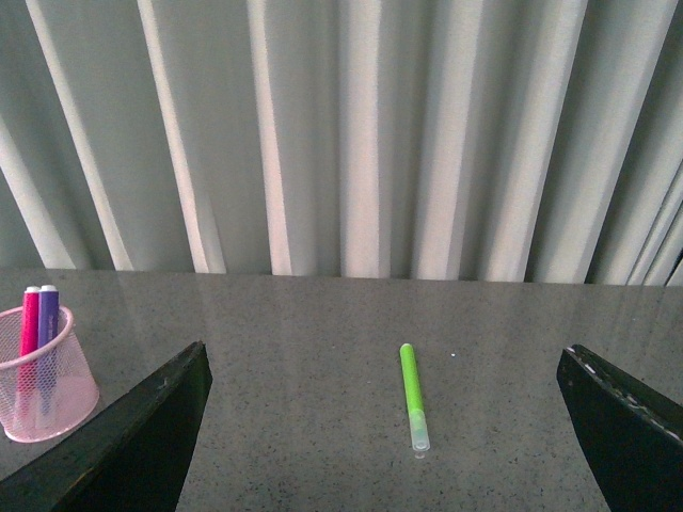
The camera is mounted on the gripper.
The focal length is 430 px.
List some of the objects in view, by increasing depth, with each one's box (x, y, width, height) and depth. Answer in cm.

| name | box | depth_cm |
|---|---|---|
| pink mesh cup | [0, 307, 99, 136] | 38.0 |
| green marker | [399, 343, 31, 115] | 39.5 |
| pink marker | [15, 286, 26, 136] | 39.6 |
| purple marker | [37, 285, 22, 143] | 40.0 |

